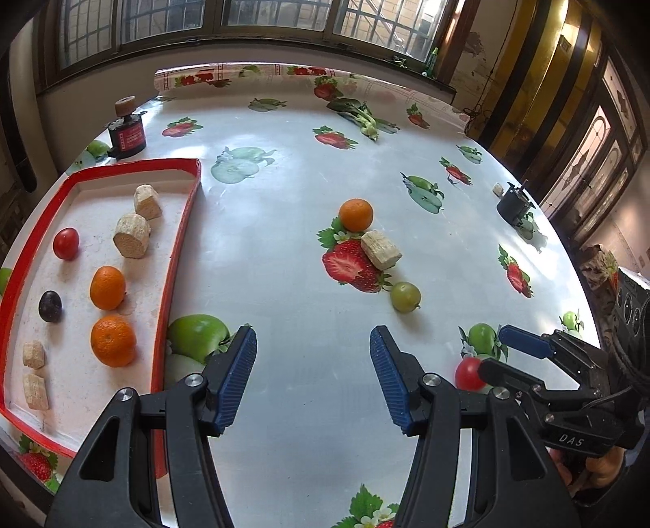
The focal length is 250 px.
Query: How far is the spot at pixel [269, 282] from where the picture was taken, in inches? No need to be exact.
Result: That's 8 in.
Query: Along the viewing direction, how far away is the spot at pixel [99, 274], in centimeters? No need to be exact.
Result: About 14 cm.
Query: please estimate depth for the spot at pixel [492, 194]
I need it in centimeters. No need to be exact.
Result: Somewhere near 42 cm.
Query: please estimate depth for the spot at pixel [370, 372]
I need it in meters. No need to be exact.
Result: I'd estimate 0.17 m.
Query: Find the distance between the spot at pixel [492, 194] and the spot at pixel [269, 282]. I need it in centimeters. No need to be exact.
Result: Roughly 50 cm in a straight line.
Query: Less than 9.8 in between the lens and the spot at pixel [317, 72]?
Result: no
